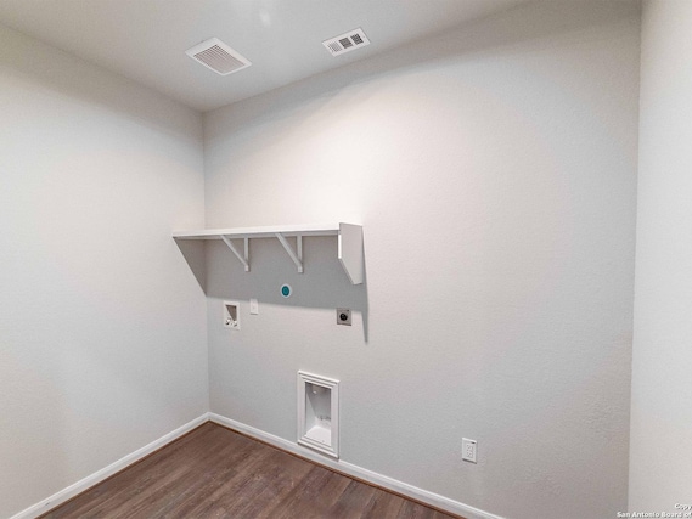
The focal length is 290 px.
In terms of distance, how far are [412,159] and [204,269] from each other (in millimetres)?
1937

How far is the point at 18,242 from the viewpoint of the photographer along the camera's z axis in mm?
1508

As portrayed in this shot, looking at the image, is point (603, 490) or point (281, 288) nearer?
point (603, 490)

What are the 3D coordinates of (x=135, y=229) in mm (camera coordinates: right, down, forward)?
(-1483, -212, 2014)

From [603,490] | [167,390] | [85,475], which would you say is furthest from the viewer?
[167,390]

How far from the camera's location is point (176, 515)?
157 cm

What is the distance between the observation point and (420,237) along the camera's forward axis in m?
1.65

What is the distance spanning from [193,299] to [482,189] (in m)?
2.28

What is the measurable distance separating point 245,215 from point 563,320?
2119 mm

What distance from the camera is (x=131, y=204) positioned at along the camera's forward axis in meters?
1.99

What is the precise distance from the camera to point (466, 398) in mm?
1559

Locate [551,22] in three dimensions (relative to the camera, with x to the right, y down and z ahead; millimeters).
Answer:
(940, -1085, 1350)

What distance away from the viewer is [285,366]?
213 cm

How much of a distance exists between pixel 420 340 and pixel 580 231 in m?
0.93

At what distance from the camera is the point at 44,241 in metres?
1.60

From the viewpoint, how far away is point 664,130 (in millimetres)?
1003

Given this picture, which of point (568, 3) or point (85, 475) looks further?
point (85, 475)

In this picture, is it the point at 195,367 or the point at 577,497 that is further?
the point at 195,367

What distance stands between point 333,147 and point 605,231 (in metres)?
1.48

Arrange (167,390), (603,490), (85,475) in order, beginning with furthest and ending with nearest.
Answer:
(167,390) → (85,475) → (603,490)

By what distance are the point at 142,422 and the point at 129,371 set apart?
403 millimetres

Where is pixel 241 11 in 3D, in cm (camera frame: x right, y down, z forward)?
(-51, -121, 141)

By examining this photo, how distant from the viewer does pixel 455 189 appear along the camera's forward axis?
5.12 ft
